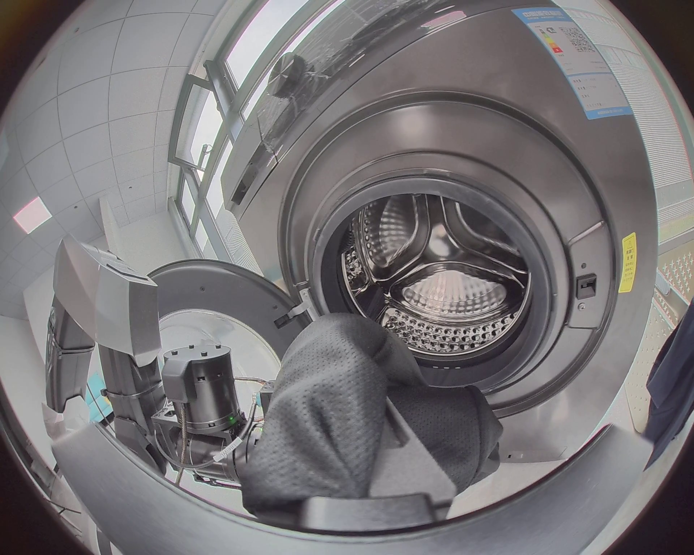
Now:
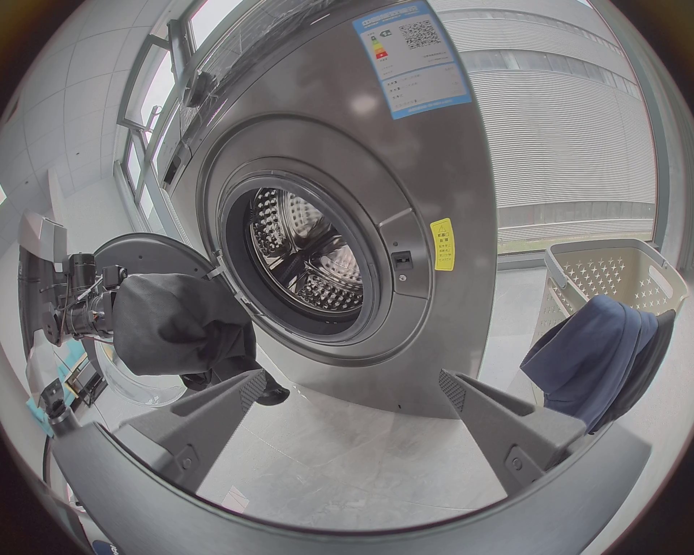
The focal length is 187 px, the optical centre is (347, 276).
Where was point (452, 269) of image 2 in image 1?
[630, 290]
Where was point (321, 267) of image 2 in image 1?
[403, 300]
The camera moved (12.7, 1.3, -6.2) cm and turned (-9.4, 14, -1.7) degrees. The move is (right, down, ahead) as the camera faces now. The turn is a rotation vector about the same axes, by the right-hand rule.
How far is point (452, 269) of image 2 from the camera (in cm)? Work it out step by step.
Match in image 1: (630, 290)
Lens distortion: too large to triangulate
Depth by eye ≈ 18.0 cm
